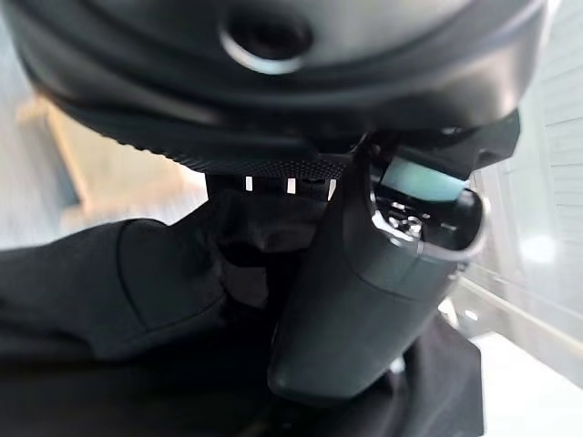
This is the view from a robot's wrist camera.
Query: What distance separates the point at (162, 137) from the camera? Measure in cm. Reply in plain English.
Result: That's 6.6 centimeters.
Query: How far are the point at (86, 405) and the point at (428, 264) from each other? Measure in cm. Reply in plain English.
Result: Around 11.7 centimeters.
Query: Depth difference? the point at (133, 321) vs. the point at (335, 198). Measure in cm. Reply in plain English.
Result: The point at (133, 321) is 2.7 centimeters farther back.
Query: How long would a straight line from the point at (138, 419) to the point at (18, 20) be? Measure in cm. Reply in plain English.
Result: About 11.0 centimeters.
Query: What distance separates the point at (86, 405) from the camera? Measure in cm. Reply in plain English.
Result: 9.1 centimeters, roughly.
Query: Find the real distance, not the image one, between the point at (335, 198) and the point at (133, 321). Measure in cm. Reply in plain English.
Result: Roughly 8.5 centimeters.
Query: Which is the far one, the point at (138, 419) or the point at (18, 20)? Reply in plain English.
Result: The point at (138, 419), I'd say.
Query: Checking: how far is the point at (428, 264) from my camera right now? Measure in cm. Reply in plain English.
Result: Somewhere near 6.2 centimeters.
